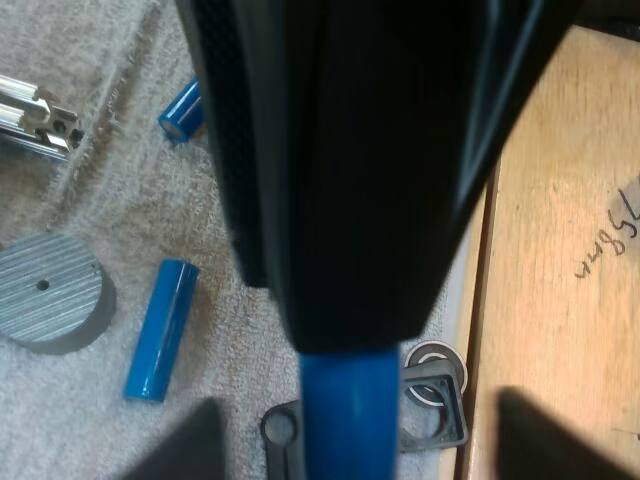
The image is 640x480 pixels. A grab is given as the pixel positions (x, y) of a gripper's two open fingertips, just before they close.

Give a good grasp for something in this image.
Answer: [[140, 428], [184, 245]]

